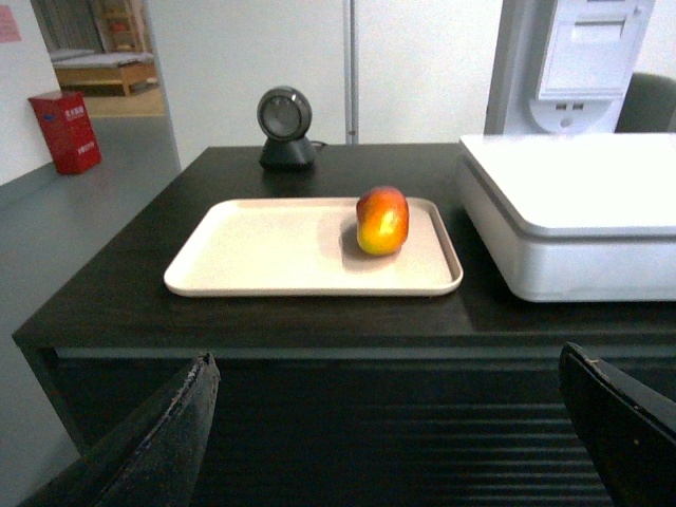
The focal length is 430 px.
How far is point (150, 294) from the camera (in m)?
0.425
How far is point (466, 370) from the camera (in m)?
0.374
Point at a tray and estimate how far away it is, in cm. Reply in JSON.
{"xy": [263, 259], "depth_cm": 47.7}
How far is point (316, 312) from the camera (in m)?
0.396
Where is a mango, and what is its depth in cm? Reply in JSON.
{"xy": [382, 221], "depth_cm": 45.0}
